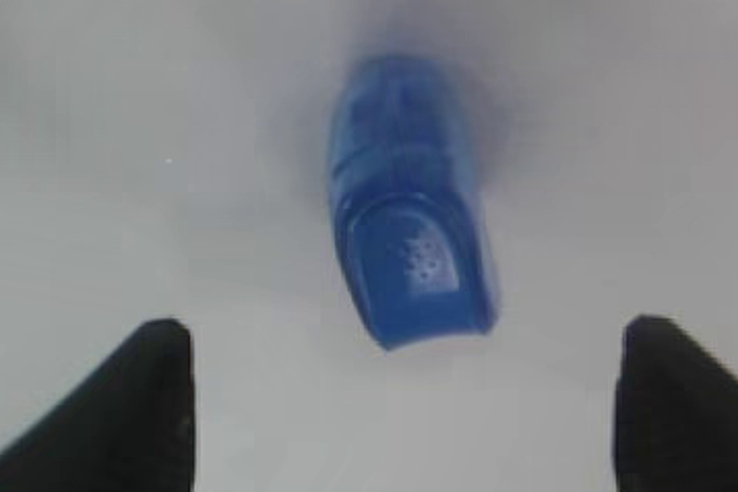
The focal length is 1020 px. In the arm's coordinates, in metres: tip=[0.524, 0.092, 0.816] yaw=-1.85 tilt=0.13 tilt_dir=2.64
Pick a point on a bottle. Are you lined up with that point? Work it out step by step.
Bottle: pixel (408, 226)
Spot straight below the gripper: (409, 315)
Offset right in the picture ≈ -0.001 m
Offset up in the picture ≈ 0.014 m
Picture right, in the arm's axes = (cos(yaw), sin(yaw)) = (cos(-1.85), sin(-1.85)) = (-0.276, -0.961)
Picture up, in the arm's axes = (-sin(yaw), cos(yaw)) = (0.961, -0.276)
Move = offset right × picture right + offset up × picture up = -0.001 × (-0.276, -0.961) + 0.014 × (0.961, -0.276) = (0.014, -0.003) m
Goal = tip + move = (0.524, 0.092) + (0.014, -0.003) = (0.538, 0.089) m
Distance to move = √(0.014² + (-0.003)²) = 0.014 m
Lined up (within 0.02 m)? 0.014 < 0.02, so yes
